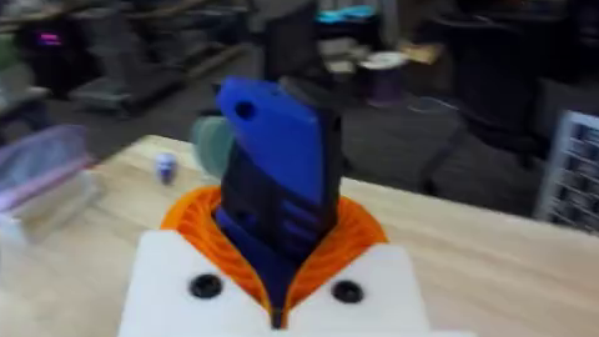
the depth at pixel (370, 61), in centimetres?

338

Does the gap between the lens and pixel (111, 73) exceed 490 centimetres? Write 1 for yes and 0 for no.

0

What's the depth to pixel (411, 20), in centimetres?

372

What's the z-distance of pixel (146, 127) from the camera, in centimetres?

340

